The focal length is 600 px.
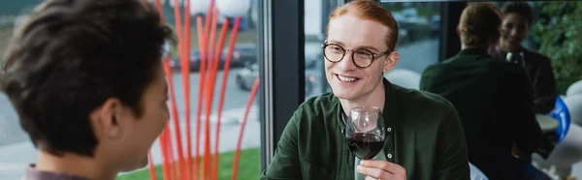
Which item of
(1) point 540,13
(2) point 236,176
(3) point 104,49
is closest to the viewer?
(3) point 104,49

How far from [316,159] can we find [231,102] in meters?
0.72

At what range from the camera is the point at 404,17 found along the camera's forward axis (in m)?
4.11

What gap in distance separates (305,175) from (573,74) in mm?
3466

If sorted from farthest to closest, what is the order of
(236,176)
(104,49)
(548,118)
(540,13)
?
(540,13)
(548,118)
(236,176)
(104,49)

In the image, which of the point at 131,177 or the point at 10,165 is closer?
the point at 10,165

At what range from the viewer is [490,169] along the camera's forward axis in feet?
6.78

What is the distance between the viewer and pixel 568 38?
14.8 feet

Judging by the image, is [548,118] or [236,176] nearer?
[236,176]

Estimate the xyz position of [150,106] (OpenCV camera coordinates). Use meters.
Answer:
(-0.21, 0.03, 0.92)

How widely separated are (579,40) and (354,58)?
3.54m

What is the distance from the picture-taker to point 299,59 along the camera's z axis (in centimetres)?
228

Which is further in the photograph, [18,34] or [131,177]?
[131,177]

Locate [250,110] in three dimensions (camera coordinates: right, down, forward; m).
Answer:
(-0.16, 0.08, 2.40)

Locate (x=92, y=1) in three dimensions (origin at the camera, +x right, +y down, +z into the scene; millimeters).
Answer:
(-279, -125, 841)

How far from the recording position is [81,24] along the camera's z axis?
31.8 inches

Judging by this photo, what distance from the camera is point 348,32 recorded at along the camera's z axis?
156cm

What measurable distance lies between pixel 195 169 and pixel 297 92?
49 centimetres

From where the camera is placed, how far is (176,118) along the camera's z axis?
2104 millimetres

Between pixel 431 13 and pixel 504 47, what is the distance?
111 centimetres

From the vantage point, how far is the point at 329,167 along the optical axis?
1.67m

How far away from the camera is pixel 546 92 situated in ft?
11.3

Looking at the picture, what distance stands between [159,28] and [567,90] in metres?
3.97
